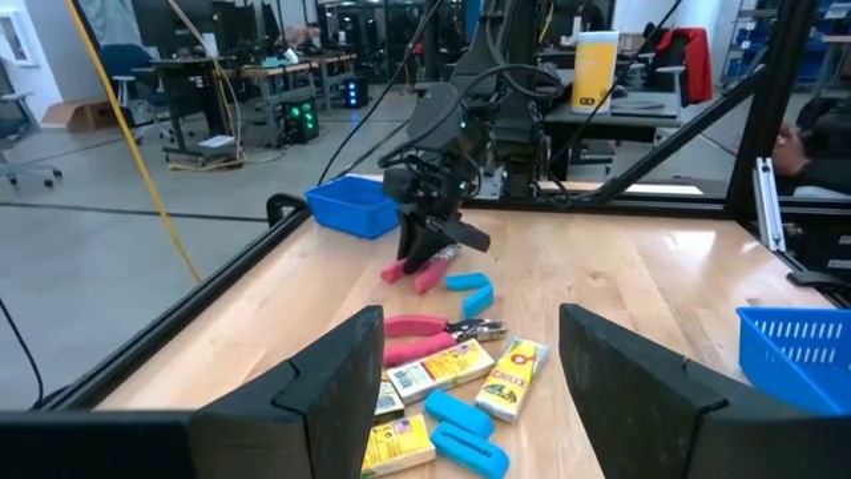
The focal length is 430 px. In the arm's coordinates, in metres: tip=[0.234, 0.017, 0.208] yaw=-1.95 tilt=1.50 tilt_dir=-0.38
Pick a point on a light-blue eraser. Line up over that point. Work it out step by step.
Light-blue eraser: at (447, 410)
Where the gripper would land: below the picture
Gap right in the picture ≈ 0.001 m
Gap up in the picture ≈ 0.166 m
Picture right, in the arm's axes = (cos(yaw), sin(yaw)) = (cos(-1.95), sin(-1.95)) = (-0.370, -0.929)
Picture up, in the arm's axes = (-sin(yaw), cos(yaw)) = (0.929, -0.370)
Move = gap right × picture right + gap up × picture up = 0.001 × (-0.370, -0.929) + 0.166 × (0.929, -0.370) = (0.154, -0.062) m
Target = tip + move = (0.234, 0.017) + (0.154, -0.062) = (0.388, -0.045) m
Distance to move = √(0.154² + (-0.062)²) = 0.166 m
Lined up before the move (within 0.02 m)? 0.166 ≥ 0.02, so no
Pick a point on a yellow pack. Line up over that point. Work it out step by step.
Yellow pack: at (500, 398)
Where the gripper would land: below the picture
Gap right in the picture ≈ 0.044 m
Gap up in the picture ≈ 0.174 m
Picture right, in the arm's axes = (cos(yaw), sin(yaw)) = (cos(-1.95), sin(-1.95)) = (-0.370, -0.929)
Picture up, in the arm's axes = (-sin(yaw), cos(yaw)) = (0.929, -0.370)
Move = gap right × picture right + gap up × picture up = 0.044 × (-0.370, -0.929) + 0.174 × (0.929, -0.370) = (0.145, -0.105) m
Target = tip + move = (0.234, 0.017) + (0.145, -0.105) = (0.379, -0.088) m
Distance to move = √(0.145² + (-0.105)²) = 0.179 m
Lined up before the move (within 0.02 m)? 0.179 ≥ 0.02, so no
